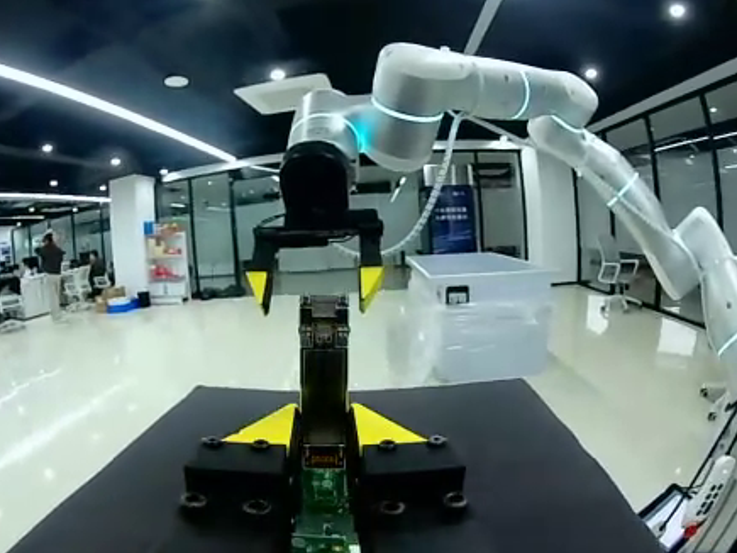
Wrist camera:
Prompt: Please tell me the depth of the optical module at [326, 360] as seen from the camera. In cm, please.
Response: ~10.9 centimeters.

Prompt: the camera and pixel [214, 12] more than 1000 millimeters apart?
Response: Yes.

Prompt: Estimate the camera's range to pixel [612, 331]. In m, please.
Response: ~3.048 meters.

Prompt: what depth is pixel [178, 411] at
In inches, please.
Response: ~22.2 inches.

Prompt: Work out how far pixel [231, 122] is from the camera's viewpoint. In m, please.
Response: ~4.084 meters.

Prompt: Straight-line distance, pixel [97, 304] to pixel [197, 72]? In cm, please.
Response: ~444.6 centimeters.

